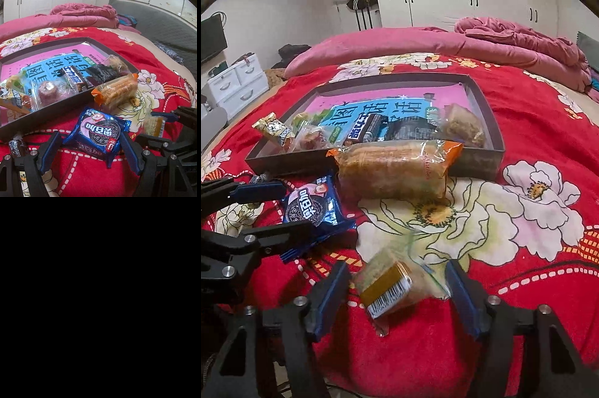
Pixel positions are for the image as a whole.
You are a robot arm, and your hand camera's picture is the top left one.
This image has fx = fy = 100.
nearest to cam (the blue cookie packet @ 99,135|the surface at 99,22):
blue cookie packet @ 99,135
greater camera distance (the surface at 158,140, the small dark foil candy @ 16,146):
surface at 158,140
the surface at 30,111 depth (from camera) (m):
0.113
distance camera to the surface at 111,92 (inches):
5.5
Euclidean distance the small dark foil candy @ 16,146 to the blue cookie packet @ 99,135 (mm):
106
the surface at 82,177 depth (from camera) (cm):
9.0
